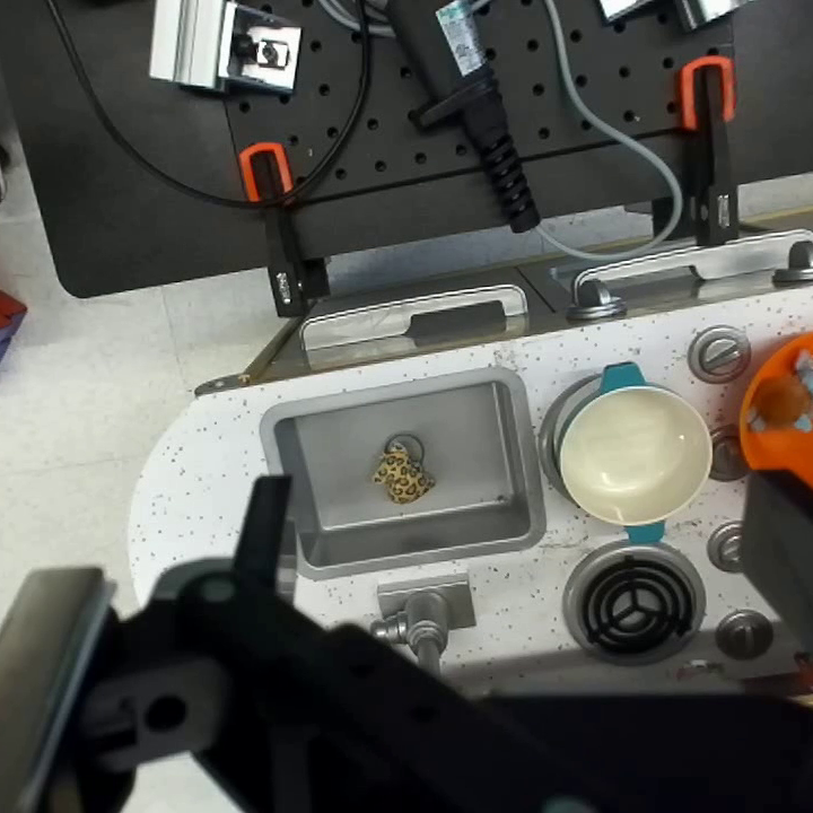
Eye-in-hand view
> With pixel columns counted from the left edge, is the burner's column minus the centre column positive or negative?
Positive
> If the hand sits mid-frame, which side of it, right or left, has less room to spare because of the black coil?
Right
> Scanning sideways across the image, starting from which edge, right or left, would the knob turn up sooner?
Right
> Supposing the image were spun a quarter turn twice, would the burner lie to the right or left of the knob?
Right
